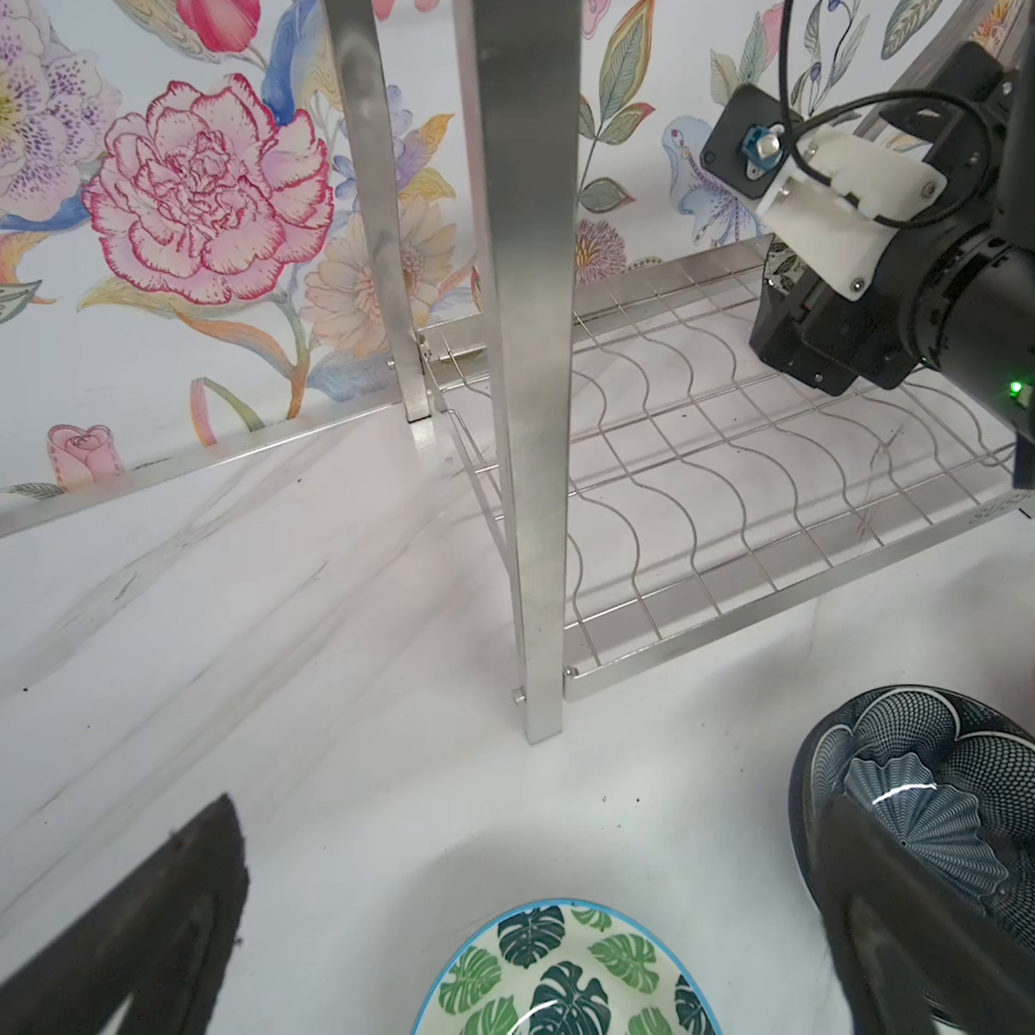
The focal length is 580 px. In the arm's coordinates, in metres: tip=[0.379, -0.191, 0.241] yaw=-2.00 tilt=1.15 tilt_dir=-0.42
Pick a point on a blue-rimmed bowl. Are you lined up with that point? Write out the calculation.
Blue-rimmed bowl: at (563, 968)
Spot straight below the gripper: (537, 948)
Gap right in the picture ~ 0.011 m
Gap up in the picture ~ -0.006 m
Picture right, in the arm's axes = (cos(yaw), sin(yaw)) = (cos(-2.00), sin(-2.00)) = (-0.416, -0.909)
Picture up, in the arm's axes = (-sin(yaw), cos(yaw)) = (0.909, -0.416)
Move = gap right * picture right + gap up * picture up = 0.011 * (-0.416, -0.909) + (-0.006) * (0.909, -0.416) = (-0.010, -0.008) m
Goal = tip + move = (0.379, -0.191) + (-0.010, -0.008) = (0.369, -0.199) m
Distance to move = sqrt((-0.010)**2 + (-0.008)**2) = 0.013 m
Lined up (within 0.02 m)? 0.013 < 0.02, so yes
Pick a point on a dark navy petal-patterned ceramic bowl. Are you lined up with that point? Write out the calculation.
Dark navy petal-patterned ceramic bowl: at (948, 774)
Spot straight below the gripper: (537, 948)
Gap right in the picture ~ 0.199 m
Gap up in the picture ~ 0.061 m
Picture right, in the arm's axes = (cos(yaw), sin(yaw)) = (cos(-2.00), sin(-2.00)) = (-0.416, -0.909)
Picture up, in the arm's axes = (-sin(yaw), cos(yaw)) = (0.909, -0.416)
Move = gap right * picture right + gap up * picture up = 0.199 * (-0.416, -0.909) + 0.061 * (0.909, -0.416) = (-0.027, -0.206) m
Goal = tip + move = (0.379, -0.191) + (-0.027, -0.206) = (0.352, -0.397) m
Distance to move = sqrt((-0.027)**2 + (-0.206)**2) = 0.208 m
Lined up (within 0.02 m)? 0.208 >= 0.02, so no
